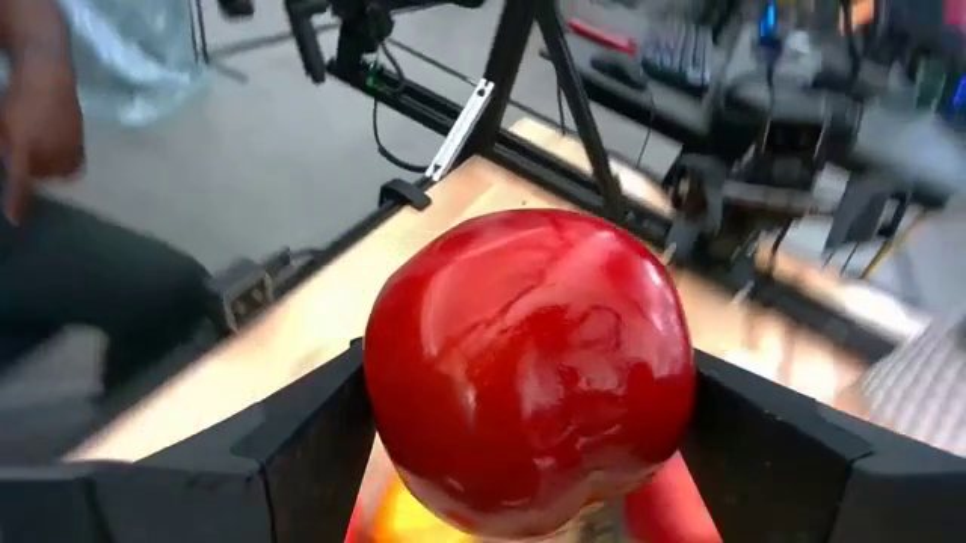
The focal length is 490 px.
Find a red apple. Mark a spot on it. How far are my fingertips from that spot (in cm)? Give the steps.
Where the fingertips would meet: at (527, 357), depth: about 10.9 cm
Red apple: at (527, 370), depth: about 7.3 cm
Forward = object depth - fingertip depth = 7.3 - 10.9 = -3.6 cm
Right of the fingertips: about -0.4 cm
Down from the fingertips: about -0.4 cm
Straight-line distance = sqrt(forward^2 + right^2 + down^2) = sqrt((-3.6)^2 + (-0.4)^2 + (-0.4)^2) = 3.6 cm
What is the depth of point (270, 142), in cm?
197.0
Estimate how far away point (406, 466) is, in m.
0.082
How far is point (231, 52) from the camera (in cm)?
240.5
